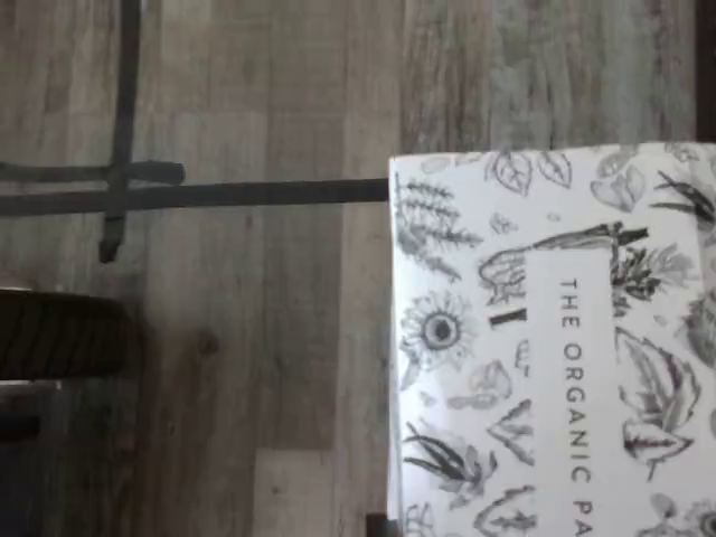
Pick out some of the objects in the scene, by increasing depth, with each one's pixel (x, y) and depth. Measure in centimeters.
1. black tire: [49, 336]; 41.2 cm
2. black tape strip: [364, 190]; 54.8 cm
3. black tape strip: [13, 427]; 56.1 cm
4. black tape strip: [147, 171]; 57.9 cm
5. black tape strip: [128, 111]; 58.7 cm

